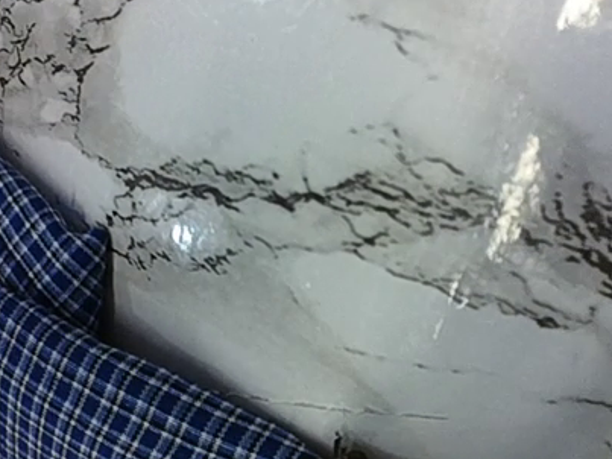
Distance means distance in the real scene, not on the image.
direct distance point <94, 47>–point <254, 3>: 4.5 cm
sensor-to-point <254, 3> distance: 8.5 cm
point <100, 222> camera range: 11.8 cm
point <38, 192> distance from lens: 12.1 cm
line length point <38, 192> to point <100, 222>: 2.1 cm
point <44, 140> distance from lens: 12.5 cm
